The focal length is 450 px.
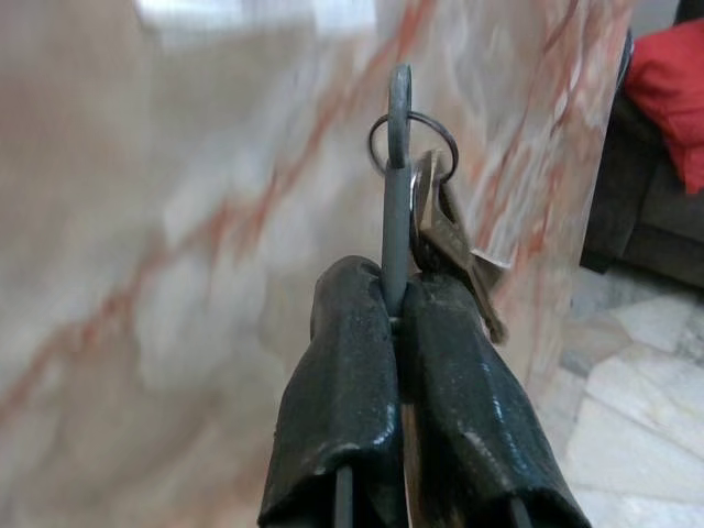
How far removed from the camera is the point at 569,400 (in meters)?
1.013

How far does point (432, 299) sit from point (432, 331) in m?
0.011

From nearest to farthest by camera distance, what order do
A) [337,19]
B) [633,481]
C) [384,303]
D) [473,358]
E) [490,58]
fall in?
[473,358] → [384,303] → [337,19] → [490,58] → [633,481]

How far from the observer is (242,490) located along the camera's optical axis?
0.673 ft

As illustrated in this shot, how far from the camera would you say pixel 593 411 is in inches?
38.87

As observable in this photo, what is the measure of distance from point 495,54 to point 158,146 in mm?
201

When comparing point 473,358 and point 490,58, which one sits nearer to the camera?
point 473,358

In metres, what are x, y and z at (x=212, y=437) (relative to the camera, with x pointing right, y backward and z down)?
(-0.057, -0.179, 0.070)

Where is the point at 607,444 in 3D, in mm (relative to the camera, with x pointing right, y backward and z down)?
(528, -929, 379)

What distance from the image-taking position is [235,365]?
17.6 cm

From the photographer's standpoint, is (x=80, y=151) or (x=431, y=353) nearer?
(x=431, y=353)

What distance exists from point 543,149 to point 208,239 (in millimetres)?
304

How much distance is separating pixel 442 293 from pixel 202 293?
0.098 m

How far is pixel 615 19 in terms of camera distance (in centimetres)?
39.5

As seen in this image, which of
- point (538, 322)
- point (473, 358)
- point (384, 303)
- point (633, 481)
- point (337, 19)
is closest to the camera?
point (473, 358)

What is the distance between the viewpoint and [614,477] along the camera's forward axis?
0.879m

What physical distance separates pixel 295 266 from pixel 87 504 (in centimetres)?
10.7

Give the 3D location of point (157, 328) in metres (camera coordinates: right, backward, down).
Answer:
(-0.064, -0.144, 0.021)

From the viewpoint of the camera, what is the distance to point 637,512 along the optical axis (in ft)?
2.734

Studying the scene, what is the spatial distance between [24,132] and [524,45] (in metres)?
0.269

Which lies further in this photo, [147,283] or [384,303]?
[147,283]

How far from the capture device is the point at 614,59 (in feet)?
1.423

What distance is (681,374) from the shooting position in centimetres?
104.8
